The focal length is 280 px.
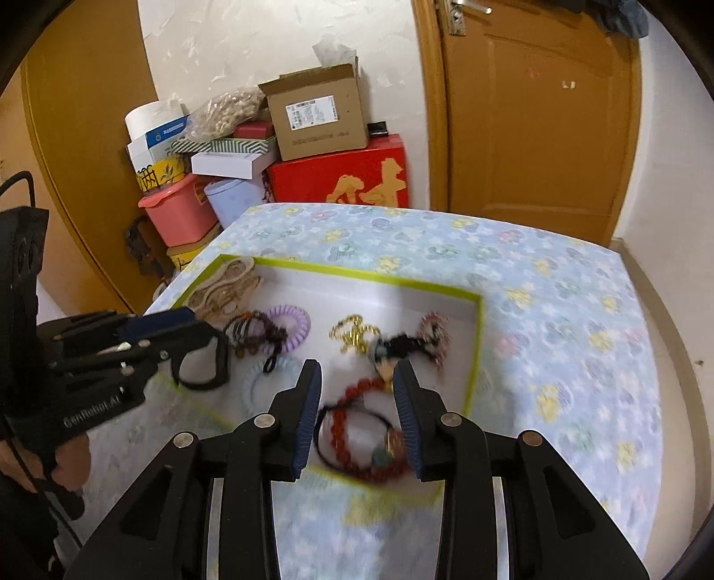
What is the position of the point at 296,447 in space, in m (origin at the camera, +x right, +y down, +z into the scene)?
(-0.017, 0.044, 0.071)

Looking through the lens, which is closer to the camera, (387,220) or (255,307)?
(255,307)

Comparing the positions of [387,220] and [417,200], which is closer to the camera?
[387,220]

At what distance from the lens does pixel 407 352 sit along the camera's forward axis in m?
0.190

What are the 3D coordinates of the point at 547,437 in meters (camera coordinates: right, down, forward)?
(0.131, 0.094, 0.135)

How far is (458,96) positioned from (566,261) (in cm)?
66.2

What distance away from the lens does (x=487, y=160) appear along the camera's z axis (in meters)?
0.740

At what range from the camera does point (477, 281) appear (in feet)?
0.798

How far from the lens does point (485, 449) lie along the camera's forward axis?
0.201ft

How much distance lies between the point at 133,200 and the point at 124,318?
0.827 metres

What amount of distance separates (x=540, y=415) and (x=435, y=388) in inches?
3.26

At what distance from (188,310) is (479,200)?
3.111 feet

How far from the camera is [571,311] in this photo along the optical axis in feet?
0.651

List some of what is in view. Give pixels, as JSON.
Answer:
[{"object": "red bead bracelet", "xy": [371, 437]}]

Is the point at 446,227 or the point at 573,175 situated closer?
the point at 446,227

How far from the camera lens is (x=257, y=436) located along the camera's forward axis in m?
0.069

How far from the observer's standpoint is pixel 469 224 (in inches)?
12.17

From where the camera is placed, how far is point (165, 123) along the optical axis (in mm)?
585
